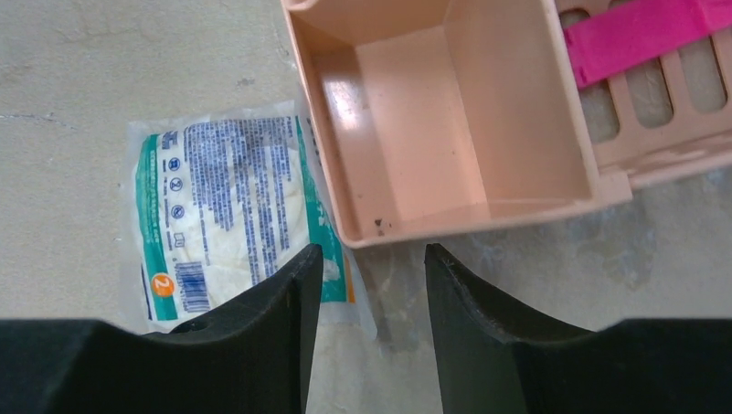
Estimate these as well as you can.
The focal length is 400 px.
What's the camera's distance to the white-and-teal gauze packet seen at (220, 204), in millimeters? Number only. 163
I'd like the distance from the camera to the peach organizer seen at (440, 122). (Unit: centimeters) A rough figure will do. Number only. 17
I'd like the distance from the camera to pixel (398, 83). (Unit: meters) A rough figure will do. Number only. 0.17
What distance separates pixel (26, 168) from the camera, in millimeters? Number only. 181
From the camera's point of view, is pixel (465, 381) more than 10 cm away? no
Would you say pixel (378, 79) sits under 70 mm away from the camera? no
